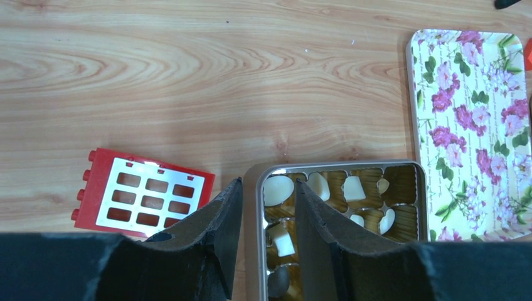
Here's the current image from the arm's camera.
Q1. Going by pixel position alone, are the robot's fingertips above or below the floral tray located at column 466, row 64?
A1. In the picture, the robot's fingertips are below the floral tray located at column 466, row 64.

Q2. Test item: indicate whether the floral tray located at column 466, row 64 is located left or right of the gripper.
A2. Right!

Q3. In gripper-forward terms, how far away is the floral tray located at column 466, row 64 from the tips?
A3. Close to 10.1in.

